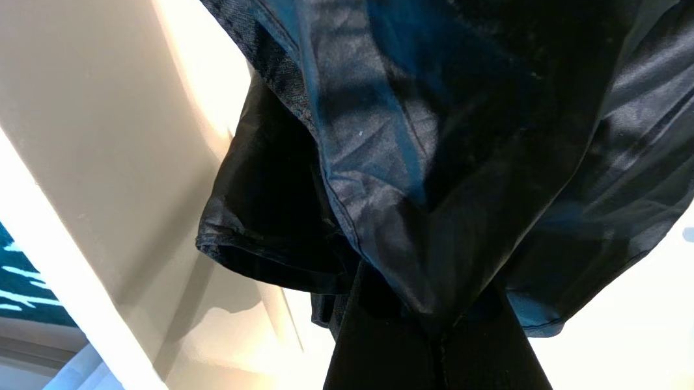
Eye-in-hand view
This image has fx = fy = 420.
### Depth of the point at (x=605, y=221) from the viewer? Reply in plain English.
4.3 in.

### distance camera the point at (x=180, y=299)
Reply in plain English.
5.0 in.

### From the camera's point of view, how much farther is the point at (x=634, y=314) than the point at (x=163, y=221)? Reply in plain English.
Approximately 3.0 in.

